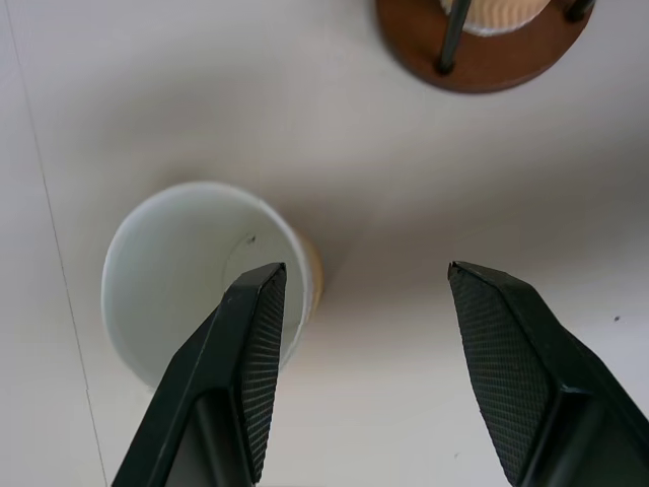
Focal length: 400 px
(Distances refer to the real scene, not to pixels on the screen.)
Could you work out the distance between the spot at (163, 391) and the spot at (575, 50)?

226 millimetres

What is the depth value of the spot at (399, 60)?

198 millimetres

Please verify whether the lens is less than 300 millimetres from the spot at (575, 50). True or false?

True

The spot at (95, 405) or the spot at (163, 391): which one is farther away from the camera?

The spot at (95, 405)

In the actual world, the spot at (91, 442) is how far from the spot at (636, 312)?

294 millimetres

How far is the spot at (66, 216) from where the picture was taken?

235 millimetres

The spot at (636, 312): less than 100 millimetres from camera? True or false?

False

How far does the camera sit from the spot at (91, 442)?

230 millimetres

